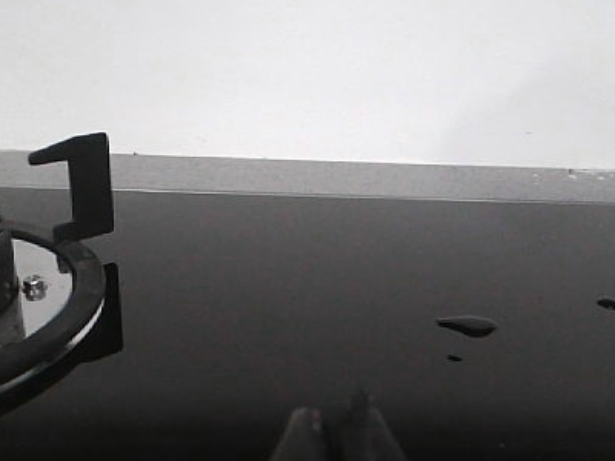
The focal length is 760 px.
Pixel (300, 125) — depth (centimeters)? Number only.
55
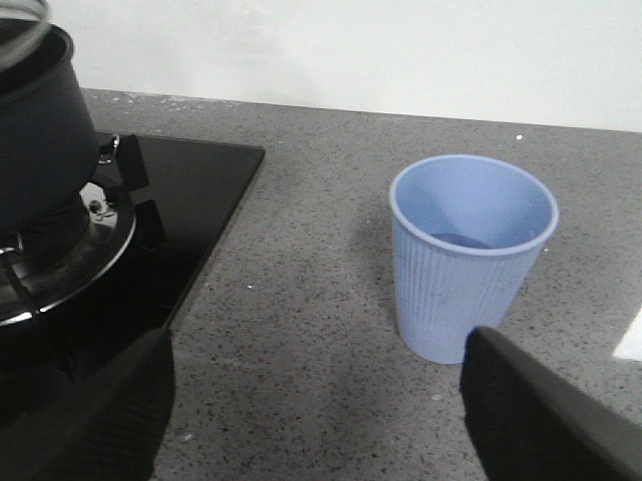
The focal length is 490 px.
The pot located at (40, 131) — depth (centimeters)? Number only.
28
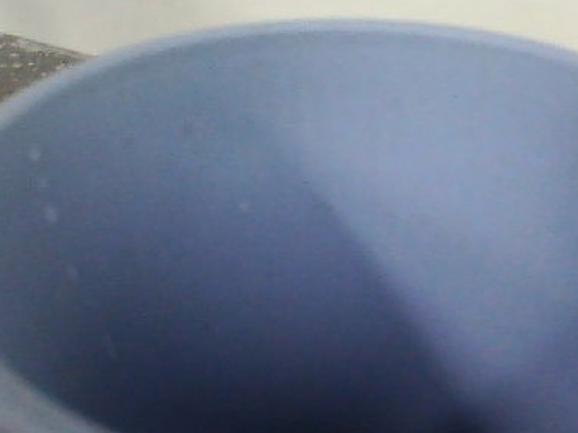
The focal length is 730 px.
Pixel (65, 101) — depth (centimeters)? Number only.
9
